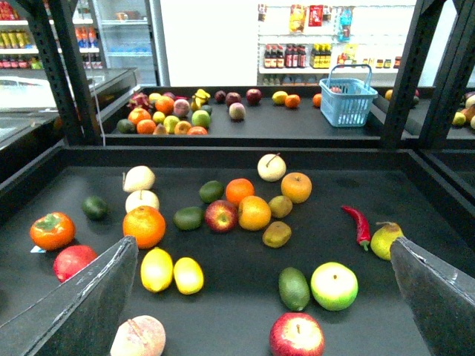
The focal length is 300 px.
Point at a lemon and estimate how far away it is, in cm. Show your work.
Pixel: (188, 275)
Edge pixels: (183, 258), (194, 294)
Apparent span = sqrt((194 - 183)**2 + (294 - 258)**2) = 38 px
Actual span ~ 7.7 cm
Depth = focal length * actual span / apparent span = 300 * 7.7 / 38 = 60.8 cm
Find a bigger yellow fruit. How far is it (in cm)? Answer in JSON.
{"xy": [156, 269], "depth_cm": 58.1}
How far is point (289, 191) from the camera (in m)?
0.857
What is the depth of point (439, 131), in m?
1.012
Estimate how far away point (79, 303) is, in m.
0.069
